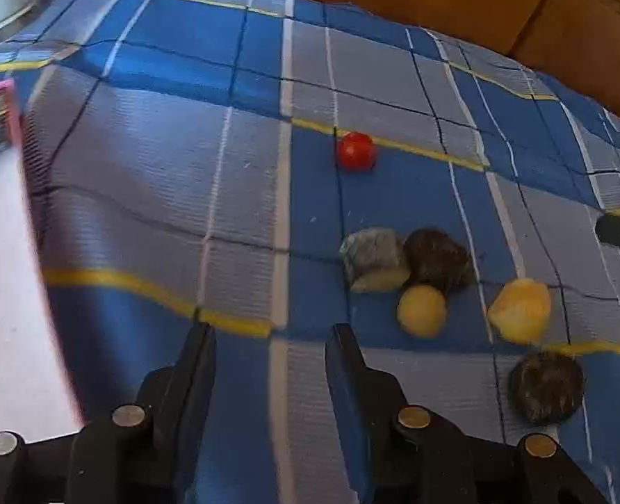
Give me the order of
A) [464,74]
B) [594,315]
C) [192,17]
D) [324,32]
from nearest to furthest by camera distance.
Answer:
[594,315] < [192,17] < [324,32] < [464,74]

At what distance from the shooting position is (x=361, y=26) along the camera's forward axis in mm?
395

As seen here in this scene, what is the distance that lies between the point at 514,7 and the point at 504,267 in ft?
1.230

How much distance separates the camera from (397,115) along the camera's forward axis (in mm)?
328

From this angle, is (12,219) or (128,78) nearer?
(12,219)

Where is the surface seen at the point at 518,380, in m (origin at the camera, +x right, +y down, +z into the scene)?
(0.119, 0.073, 0.213)

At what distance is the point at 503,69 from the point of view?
45.3 centimetres

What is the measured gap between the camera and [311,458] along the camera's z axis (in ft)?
0.569

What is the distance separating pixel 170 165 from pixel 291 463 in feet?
0.566

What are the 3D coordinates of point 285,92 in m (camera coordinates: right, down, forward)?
(-0.017, -0.118, 0.302)

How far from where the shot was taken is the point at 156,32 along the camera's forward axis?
0.293m

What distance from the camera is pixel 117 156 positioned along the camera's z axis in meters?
0.223

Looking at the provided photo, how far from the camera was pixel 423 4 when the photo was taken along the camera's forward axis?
43.8 centimetres

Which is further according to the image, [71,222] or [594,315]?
[594,315]

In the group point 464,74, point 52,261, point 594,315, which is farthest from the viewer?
point 464,74

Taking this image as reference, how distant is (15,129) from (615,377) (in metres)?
0.424

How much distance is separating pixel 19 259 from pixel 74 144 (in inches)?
2.98

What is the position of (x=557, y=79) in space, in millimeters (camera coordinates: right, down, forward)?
(378, -247, 524)

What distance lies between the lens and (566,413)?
195 millimetres

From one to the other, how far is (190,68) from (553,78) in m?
0.506

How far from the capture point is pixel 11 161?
19.7cm

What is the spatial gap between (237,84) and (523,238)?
0.244 meters

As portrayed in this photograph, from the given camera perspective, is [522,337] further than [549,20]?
No
